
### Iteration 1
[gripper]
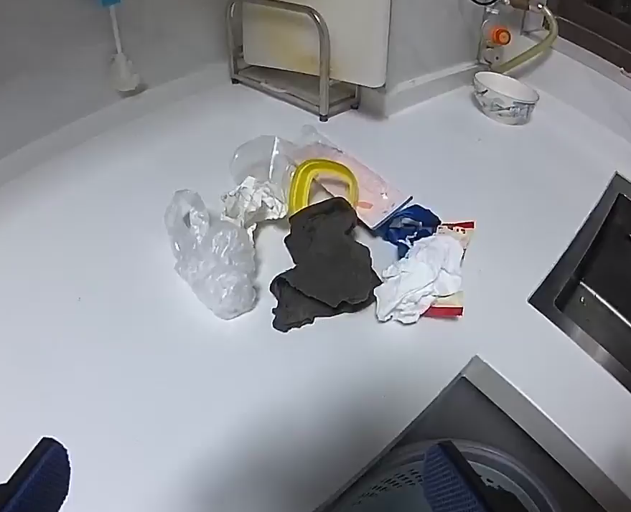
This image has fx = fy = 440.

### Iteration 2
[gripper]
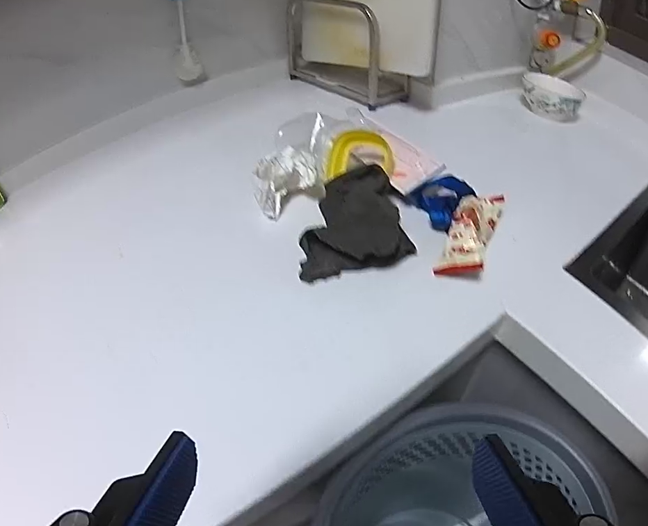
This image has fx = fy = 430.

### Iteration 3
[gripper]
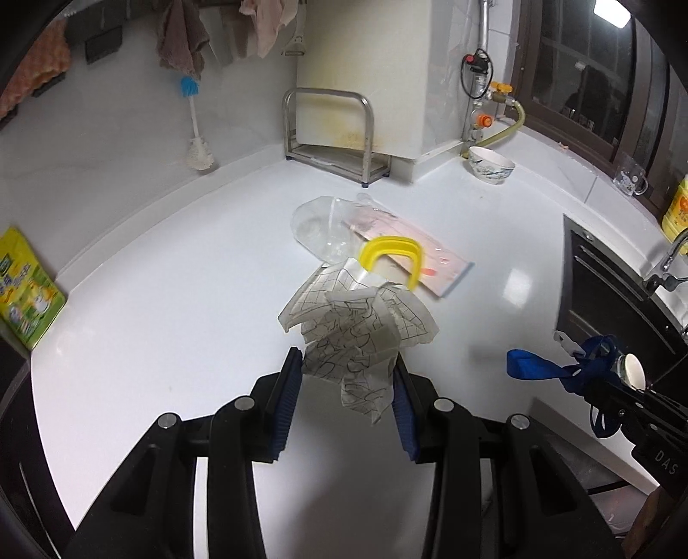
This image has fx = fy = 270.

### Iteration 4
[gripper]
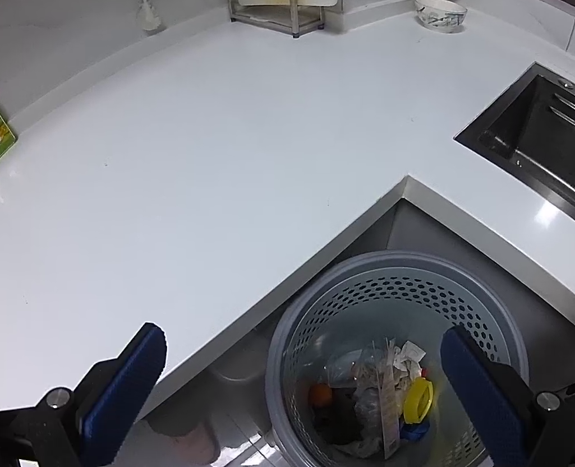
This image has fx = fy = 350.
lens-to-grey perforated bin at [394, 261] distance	353 mm
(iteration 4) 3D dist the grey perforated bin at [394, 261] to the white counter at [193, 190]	223 mm
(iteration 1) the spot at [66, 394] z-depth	295 mm
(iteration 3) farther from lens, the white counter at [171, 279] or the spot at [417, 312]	The white counter at [171, 279]
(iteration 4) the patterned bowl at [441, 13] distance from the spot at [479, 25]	169 mm
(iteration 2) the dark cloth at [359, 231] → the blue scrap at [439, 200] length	95 mm
